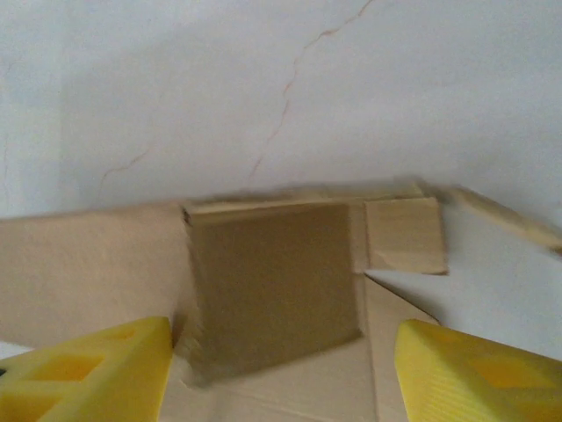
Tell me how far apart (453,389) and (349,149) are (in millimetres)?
176

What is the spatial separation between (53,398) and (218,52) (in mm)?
261

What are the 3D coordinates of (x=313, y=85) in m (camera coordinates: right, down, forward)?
(0.023, -0.084, 0.231)

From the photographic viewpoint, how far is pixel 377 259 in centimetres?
21.6

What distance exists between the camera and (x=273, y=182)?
0.254 m

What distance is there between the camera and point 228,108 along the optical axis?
0.267m

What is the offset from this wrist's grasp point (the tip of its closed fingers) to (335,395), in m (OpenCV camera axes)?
(0.037, 0.094, 0.143)

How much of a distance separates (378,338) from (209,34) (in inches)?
10.04

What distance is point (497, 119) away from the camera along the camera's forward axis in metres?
0.182

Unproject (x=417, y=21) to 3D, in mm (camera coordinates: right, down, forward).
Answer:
(79, -109, 196)

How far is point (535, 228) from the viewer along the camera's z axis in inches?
7.02

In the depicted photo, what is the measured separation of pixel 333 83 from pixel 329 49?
0.073 feet

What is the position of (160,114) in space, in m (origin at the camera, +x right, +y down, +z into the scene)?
(-0.105, -0.085, 0.305)

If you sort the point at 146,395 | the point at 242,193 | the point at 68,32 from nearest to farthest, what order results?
the point at 146,395 → the point at 242,193 → the point at 68,32

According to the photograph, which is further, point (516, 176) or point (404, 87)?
point (404, 87)

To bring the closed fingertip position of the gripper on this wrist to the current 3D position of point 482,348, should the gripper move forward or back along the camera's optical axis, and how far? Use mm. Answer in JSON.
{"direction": "back", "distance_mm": 21}

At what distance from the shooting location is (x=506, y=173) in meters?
0.182

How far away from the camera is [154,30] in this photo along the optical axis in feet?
0.978

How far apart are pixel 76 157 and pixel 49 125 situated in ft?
0.207

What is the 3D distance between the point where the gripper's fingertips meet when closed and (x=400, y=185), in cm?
14.6

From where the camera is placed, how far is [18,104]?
424 mm

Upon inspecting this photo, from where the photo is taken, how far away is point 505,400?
2.20 inches

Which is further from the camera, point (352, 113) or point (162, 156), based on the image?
point (162, 156)

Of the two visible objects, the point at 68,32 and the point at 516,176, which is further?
the point at 68,32

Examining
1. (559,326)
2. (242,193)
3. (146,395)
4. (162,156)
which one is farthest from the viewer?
(162,156)

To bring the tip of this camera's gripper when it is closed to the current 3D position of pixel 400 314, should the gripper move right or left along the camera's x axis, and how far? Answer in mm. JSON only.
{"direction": "right", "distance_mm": 74}

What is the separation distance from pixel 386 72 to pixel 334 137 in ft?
0.163
